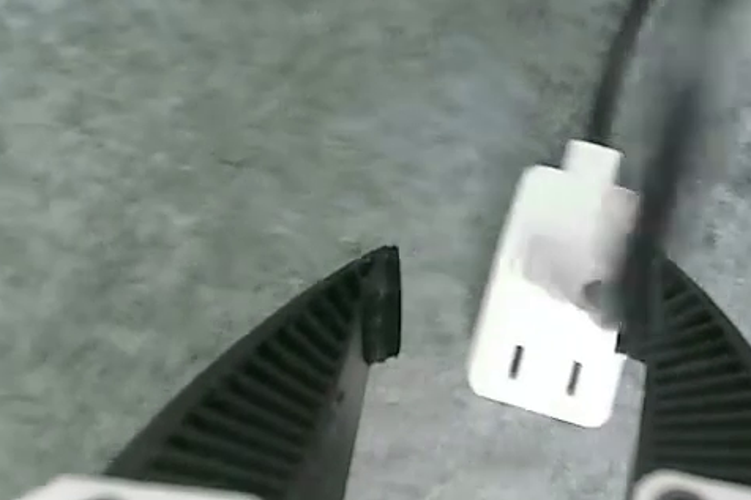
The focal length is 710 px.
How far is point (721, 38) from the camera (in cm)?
16.4
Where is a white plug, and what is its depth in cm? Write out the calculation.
Pixel: (546, 358)
Opposite edges: (533, 410), (601, 147)
Size in pixels = √((601 - 533)² + (410 - 147)²) = 272 px
True size ≈ 6.1 cm
Depth = focal length × true size / size in pixels = 710 × 6.1 / 272 = 15.9 cm
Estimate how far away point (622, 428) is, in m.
0.17
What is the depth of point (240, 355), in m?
0.10
